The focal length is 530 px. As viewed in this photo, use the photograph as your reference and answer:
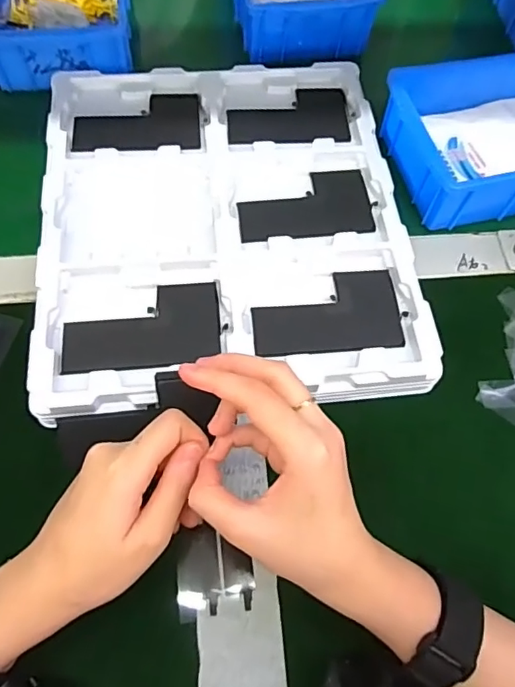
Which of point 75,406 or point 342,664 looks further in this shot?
point 75,406

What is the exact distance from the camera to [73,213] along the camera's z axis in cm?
40.3

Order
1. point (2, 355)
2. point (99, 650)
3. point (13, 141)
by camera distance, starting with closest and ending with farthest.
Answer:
point (99, 650) → point (2, 355) → point (13, 141)

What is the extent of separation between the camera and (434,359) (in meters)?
0.363

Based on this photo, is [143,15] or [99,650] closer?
[99,650]

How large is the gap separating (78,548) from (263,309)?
0.647 feet

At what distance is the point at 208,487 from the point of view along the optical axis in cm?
26.4

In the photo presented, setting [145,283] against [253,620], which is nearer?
[253,620]

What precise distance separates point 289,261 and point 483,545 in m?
0.234

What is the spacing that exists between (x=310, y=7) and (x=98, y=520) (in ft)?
1.557

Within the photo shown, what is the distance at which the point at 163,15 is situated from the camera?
101.0 cm

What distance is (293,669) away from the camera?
0.307 metres

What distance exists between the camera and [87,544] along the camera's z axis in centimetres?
26.0

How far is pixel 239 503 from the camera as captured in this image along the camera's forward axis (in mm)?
260

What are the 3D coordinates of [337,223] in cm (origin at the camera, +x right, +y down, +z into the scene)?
(6.3, -9.5, 41.8)

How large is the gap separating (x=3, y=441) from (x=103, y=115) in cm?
28.5

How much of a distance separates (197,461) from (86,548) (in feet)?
0.223

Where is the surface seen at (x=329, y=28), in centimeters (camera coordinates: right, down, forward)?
(6.9, -30.0, 50.3)

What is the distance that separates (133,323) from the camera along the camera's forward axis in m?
0.368

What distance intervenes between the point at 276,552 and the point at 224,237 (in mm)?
235

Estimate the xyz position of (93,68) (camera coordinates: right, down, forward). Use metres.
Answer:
(-0.146, -0.245, 0.470)

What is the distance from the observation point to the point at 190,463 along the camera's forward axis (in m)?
0.281

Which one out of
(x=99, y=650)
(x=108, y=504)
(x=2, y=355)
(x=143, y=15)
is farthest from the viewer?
(x=143, y=15)
